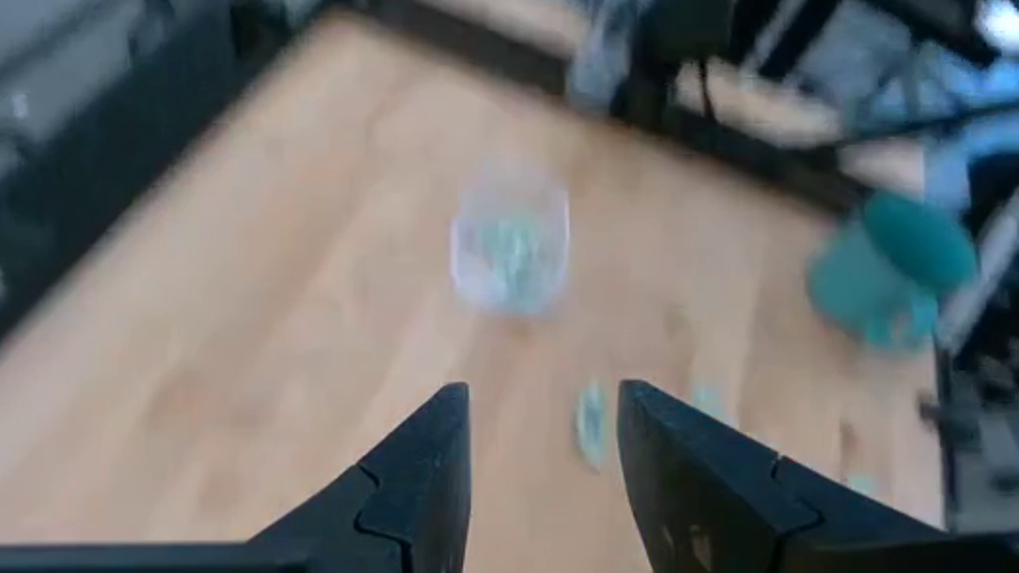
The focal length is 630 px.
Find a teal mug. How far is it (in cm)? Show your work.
Pixel: (898, 257)
Endpoints: (849, 330), (936, 209)
Apparent span = √((936 - 849)² + (330 - 209)²) = 149 px
True span ≈ 13.4 cm
Depth = focal length × true span / apparent span = 630 × 13.4 / 149 = 56.7 cm
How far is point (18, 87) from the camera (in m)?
1.606
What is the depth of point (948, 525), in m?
0.508
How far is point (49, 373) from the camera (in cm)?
43.4
